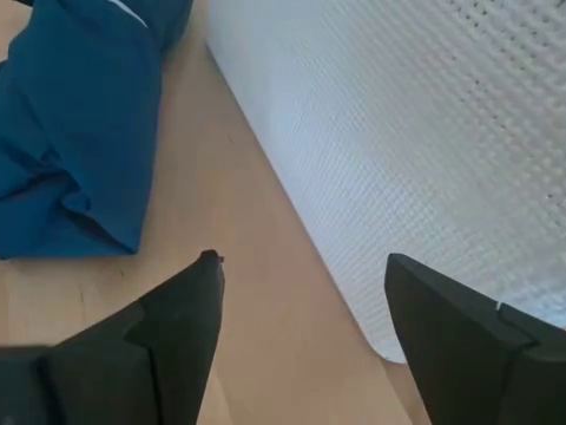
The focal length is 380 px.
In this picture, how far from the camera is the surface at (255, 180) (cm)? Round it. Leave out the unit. 29
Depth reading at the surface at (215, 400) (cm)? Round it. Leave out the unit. 20
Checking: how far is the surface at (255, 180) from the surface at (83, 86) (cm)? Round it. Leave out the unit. 13
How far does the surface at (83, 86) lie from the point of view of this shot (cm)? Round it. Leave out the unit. 20
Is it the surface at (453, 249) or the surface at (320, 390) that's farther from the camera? surface at (320, 390)
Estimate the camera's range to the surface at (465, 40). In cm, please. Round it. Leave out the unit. 14
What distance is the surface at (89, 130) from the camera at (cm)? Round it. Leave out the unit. 19
